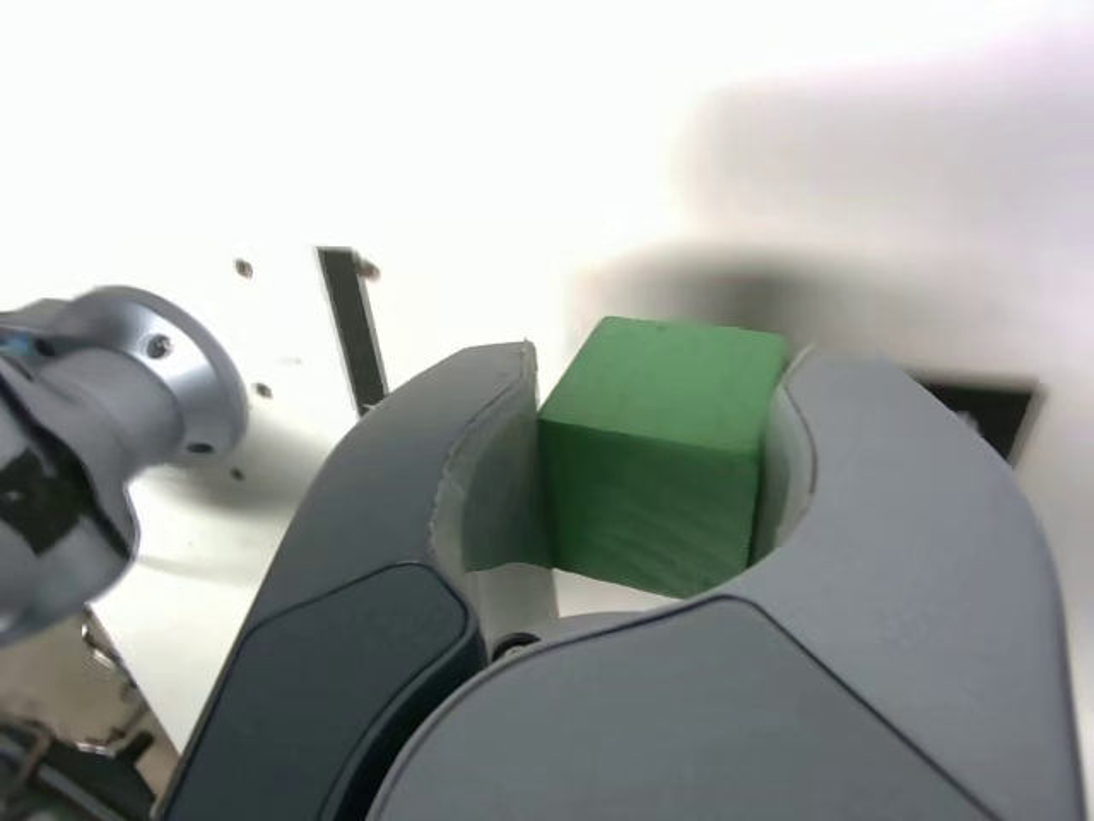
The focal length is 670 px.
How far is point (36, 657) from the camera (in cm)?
222.8
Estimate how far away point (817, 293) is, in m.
0.24
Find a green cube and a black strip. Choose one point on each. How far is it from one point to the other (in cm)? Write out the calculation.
Green cube: at (655, 418), depth ≈ 10.9 cm
Black strip: at (347, 295), depth ≈ 29.6 cm
Difference in the image plane ≈ 11.7 cm
Depth difference = 29.6 - 10.9 = 18.7 cm
Distance = √(difference in the image plane² + depth difference²) = √(11.7² + 18.7²) = 22.1 cm
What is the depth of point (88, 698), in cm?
207.3
